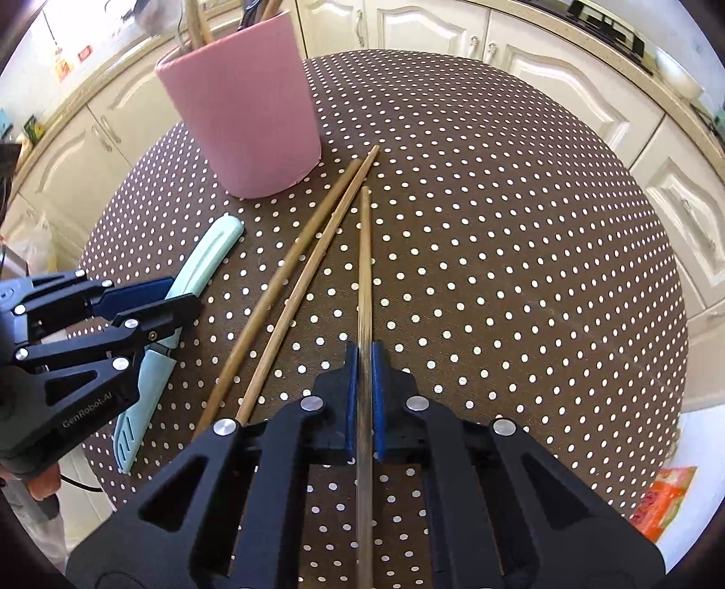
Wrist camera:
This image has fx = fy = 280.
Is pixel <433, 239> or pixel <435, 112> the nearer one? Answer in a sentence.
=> Of pixel <433, 239> and pixel <435, 112>, the lower depth value goes to pixel <433, 239>.
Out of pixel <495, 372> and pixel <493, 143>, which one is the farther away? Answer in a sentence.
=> Out of pixel <495, 372> and pixel <493, 143>, the one further from the camera is pixel <493, 143>.
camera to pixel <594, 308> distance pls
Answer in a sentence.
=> Looking through the camera, pixel <594, 308> is about 4.6 in away.
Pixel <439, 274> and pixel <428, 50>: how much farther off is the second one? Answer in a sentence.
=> The depth of pixel <428, 50> minus the depth of pixel <439, 274> comes out to 14.8 in.
